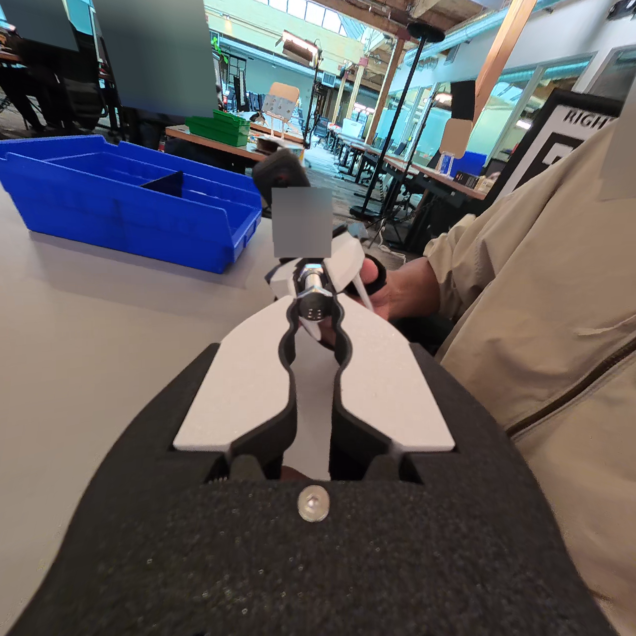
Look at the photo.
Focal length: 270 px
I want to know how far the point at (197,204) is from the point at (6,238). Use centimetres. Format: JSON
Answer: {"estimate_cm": 25.6}
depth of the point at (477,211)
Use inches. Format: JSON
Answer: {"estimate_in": 72.8}
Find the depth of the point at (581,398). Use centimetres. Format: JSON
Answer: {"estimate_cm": 22.2}
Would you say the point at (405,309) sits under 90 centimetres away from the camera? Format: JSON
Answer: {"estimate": true}
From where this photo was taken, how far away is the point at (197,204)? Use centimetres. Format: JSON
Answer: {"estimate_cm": 32.8}
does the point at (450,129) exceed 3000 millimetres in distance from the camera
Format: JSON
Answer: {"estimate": false}
